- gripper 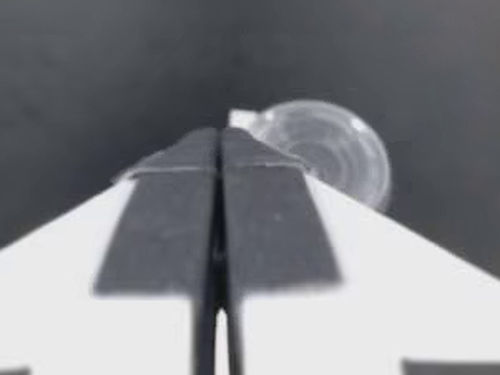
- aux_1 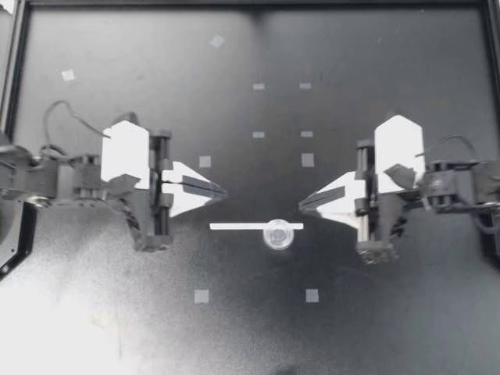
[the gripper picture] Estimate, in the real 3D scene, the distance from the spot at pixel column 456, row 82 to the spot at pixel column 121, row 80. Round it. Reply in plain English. Around 12 cm.
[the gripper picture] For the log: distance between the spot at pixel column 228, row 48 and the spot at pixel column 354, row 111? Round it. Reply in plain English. roughly 5 cm
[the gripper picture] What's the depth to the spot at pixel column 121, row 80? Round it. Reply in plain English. Maybe 36 cm.
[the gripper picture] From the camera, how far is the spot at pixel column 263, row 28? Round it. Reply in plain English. 37 cm or so.
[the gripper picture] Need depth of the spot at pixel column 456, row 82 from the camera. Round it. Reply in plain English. I'd estimate 37 cm.
